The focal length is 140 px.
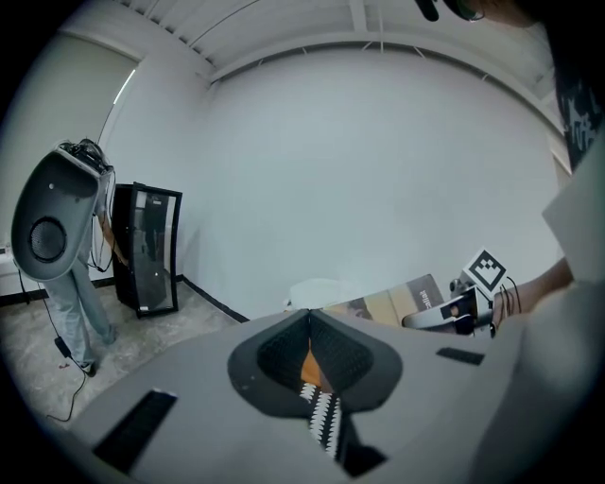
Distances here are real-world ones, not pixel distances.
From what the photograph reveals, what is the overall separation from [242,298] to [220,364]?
1.239 m

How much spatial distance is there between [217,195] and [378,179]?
1.273 meters

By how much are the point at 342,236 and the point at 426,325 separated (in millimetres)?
673

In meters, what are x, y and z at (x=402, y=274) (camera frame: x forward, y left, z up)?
(0.708, -0.551, -0.188)

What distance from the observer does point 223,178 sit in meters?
1.110

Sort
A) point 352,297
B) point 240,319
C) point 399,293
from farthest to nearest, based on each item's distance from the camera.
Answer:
point 240,319
point 352,297
point 399,293

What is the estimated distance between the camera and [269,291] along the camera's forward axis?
3.279ft

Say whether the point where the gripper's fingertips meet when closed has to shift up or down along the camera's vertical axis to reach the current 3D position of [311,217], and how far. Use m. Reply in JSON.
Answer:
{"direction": "up", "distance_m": 0.198}

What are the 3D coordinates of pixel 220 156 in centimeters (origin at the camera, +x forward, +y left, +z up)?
(112.1, 79.4, 80.5)

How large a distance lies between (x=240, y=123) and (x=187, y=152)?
0.938 m

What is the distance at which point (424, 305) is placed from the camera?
7.47 inches

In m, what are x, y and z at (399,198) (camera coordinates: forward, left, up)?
(0.696, -0.527, 0.237)

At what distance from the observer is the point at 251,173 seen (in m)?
1.004

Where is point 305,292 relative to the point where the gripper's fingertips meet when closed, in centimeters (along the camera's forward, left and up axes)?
(58.1, 0.3, -20.3)

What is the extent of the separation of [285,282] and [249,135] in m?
1.225

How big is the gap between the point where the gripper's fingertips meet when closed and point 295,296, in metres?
0.599

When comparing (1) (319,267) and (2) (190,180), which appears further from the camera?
(2) (190,180)

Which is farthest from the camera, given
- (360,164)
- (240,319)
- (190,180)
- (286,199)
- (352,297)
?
(190,180)

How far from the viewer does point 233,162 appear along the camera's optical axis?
1068 mm

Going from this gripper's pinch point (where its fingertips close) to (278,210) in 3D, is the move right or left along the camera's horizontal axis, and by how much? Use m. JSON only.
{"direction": "left", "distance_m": 0.186}

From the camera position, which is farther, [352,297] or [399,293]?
[352,297]

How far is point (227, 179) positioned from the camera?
1093mm

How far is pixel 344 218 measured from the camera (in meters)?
0.803

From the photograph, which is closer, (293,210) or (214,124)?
(293,210)

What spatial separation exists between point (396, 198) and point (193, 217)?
5.891ft

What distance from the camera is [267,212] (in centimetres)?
97.0

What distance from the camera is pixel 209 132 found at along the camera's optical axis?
46.80 inches
